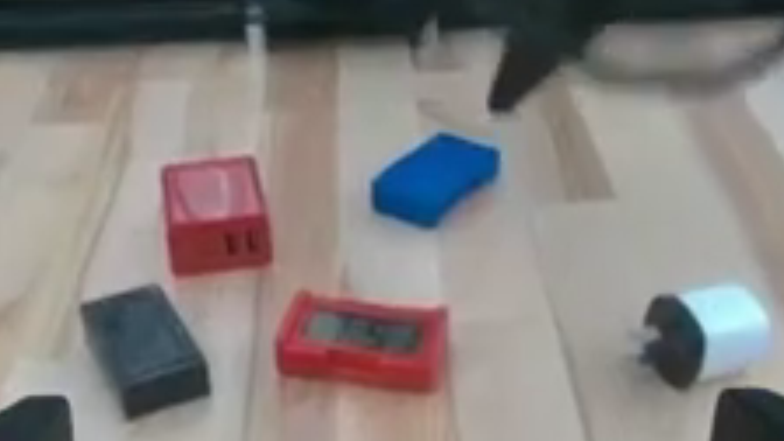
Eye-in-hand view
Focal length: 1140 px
Input: answer left or right: which way must the red block seen at (x=215, y=197) move to be horizontally centred in the image?
Output: right
Input: For a robot that picked up the red block seen at (x=215, y=197), which way would it carry it to reach the blue block seen at (x=449, y=166), left or right in the frame?
Output: right
Input: Taking the digital display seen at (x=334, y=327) as the reference point, is the red block seen at (x=215, y=197) to the right or to the left in the picture?
Output: left
Input: Ignoring horizontal offset, is the digital display down or up from the red block seen at (x=215, y=197) in the frame?
Output: down
Input: Would a 30 mm gap between the fingers be too small for the red block seen at (x=215, y=197)?
Output: yep
